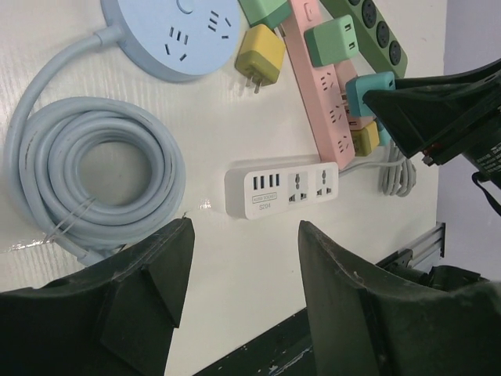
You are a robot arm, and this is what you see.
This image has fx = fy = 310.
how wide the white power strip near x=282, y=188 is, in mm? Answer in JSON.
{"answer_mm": 46}

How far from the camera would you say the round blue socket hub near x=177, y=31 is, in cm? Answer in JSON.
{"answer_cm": 23.4}

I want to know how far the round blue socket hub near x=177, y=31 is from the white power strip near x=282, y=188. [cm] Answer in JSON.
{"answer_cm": 17.6}

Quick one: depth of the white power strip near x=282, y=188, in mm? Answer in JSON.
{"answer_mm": 327}

